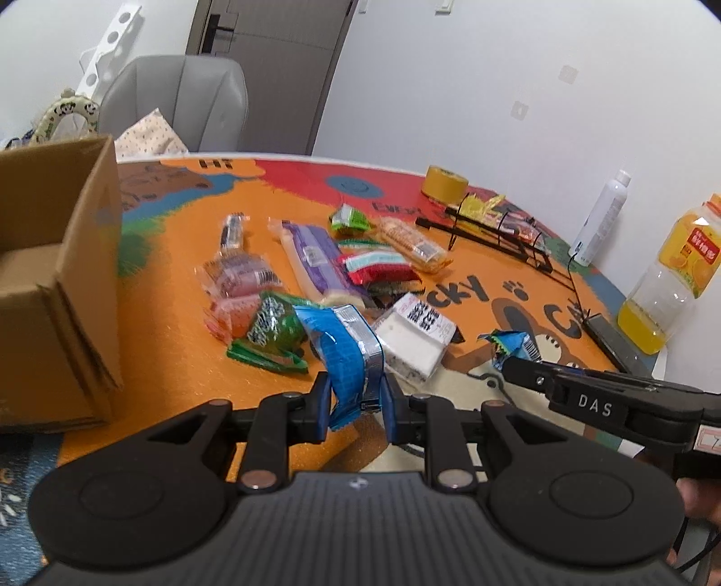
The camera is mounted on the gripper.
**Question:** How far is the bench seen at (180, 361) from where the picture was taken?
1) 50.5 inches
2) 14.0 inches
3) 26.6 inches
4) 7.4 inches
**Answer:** 4

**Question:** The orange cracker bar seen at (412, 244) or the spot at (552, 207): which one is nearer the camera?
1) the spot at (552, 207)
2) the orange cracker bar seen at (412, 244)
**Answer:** 2

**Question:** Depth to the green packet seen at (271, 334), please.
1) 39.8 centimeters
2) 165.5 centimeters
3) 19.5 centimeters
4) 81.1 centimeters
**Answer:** 3

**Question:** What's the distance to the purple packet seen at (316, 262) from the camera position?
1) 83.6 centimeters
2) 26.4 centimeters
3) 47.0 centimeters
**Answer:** 2

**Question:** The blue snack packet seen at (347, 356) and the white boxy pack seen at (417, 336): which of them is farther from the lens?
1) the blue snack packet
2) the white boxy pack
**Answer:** 2

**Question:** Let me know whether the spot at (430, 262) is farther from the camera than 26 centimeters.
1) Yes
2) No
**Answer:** 1

